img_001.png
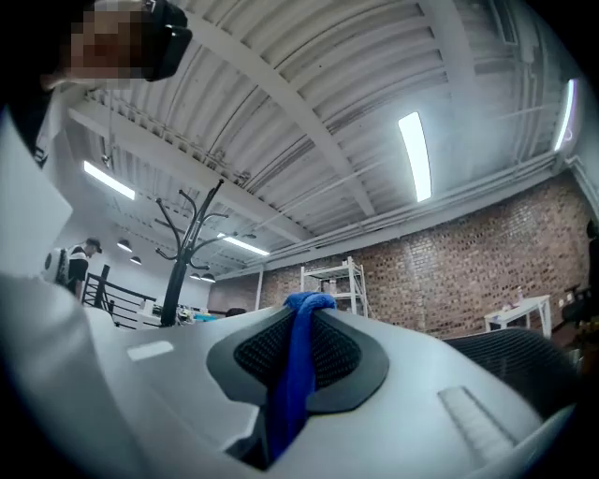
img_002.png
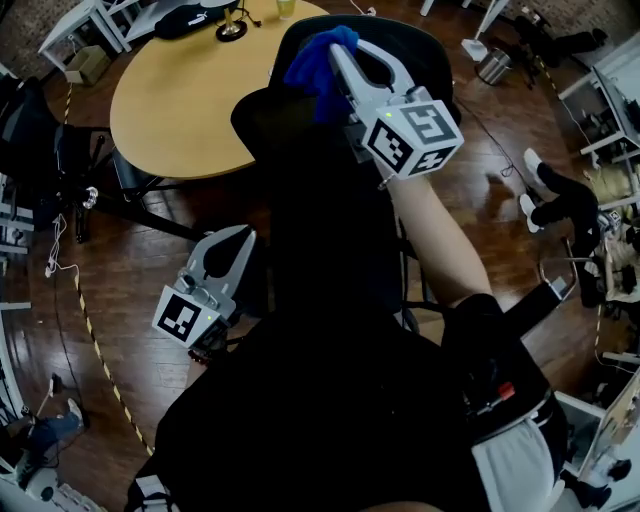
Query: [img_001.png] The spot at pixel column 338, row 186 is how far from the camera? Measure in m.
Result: 2.14
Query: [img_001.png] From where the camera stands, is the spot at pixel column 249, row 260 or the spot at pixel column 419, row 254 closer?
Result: spot at pixel column 419, row 254
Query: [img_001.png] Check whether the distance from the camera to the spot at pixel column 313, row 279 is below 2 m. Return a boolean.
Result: False
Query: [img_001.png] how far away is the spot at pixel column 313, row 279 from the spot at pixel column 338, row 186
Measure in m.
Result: 2.04
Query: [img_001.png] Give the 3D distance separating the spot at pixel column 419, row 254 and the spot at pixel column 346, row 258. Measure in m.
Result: 1.37
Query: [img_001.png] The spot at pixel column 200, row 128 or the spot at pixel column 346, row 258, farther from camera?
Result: spot at pixel column 346, row 258
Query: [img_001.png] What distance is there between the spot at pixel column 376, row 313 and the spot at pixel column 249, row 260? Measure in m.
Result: 3.99
